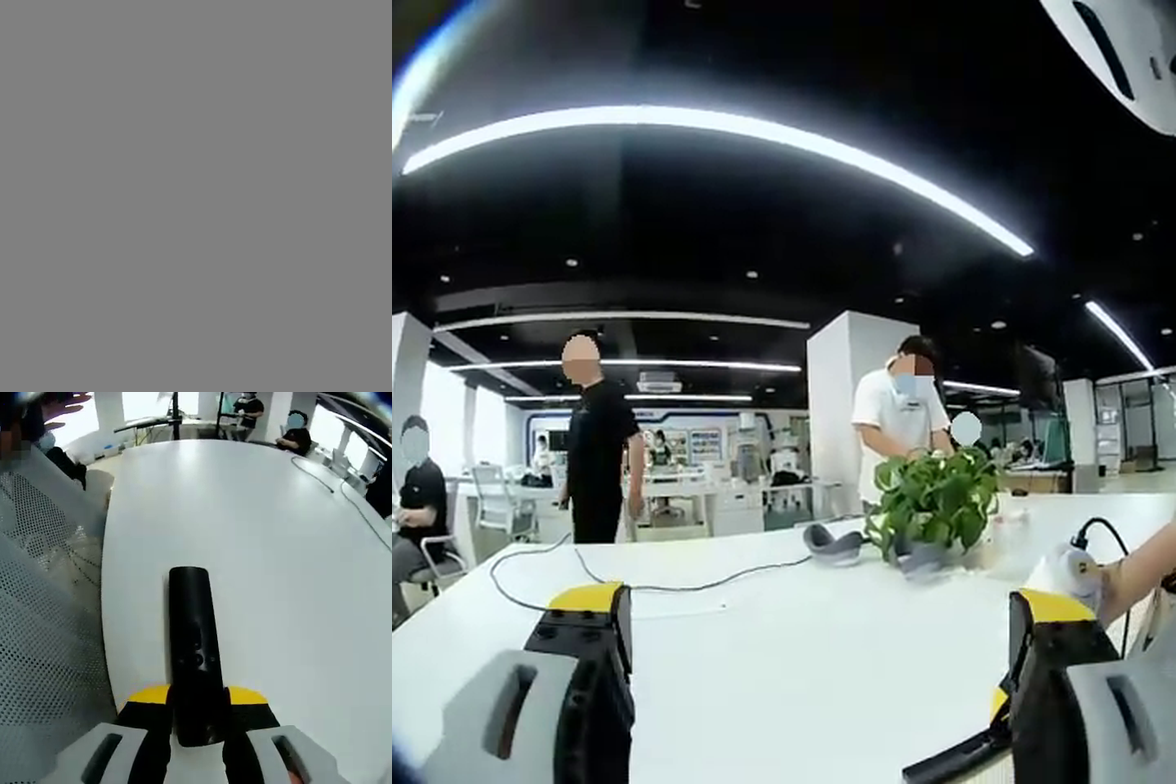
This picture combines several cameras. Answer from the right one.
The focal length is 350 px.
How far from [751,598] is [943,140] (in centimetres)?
209.6

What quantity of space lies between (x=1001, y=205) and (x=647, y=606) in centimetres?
262.2

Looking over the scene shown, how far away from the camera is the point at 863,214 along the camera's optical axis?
2.077 m

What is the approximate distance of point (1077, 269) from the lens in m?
2.089

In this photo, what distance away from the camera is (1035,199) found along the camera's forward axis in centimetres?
153.8

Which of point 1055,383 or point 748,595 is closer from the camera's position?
point 748,595

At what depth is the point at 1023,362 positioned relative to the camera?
1.556 m

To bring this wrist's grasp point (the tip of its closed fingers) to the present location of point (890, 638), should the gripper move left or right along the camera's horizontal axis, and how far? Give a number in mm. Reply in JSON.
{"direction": "right", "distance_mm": 140}

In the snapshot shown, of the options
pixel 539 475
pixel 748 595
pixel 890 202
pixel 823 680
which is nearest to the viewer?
pixel 823 680

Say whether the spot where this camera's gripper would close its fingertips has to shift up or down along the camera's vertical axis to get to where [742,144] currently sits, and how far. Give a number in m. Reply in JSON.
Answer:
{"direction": "up", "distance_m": 1.404}

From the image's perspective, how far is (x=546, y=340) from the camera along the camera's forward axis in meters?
3.670

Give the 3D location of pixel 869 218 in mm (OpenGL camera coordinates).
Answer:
(552, 1215, -2114)

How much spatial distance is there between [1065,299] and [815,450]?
3.222 meters

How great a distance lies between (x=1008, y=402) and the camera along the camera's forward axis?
15.763 ft

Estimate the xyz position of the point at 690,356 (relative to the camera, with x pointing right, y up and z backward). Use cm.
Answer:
(-133.3, 50.6, -475.2)

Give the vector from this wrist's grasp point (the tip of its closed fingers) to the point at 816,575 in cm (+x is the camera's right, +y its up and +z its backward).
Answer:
(5.8, -36.5, -60.2)

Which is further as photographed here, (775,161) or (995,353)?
(995,353)

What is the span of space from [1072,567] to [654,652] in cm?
53.1

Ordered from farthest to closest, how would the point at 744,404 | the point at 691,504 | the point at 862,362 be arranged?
the point at 744,404 > the point at 691,504 > the point at 862,362

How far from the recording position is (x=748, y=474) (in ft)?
10.973

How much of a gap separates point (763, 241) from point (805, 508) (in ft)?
7.933

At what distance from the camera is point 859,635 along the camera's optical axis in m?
0.429

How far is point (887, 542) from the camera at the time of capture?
0.746 m

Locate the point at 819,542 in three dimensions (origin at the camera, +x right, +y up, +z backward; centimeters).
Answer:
(8.8, -40.4, -85.7)

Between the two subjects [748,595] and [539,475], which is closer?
[748,595]

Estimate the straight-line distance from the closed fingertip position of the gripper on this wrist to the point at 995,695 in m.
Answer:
0.296

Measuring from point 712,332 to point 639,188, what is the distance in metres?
2.398
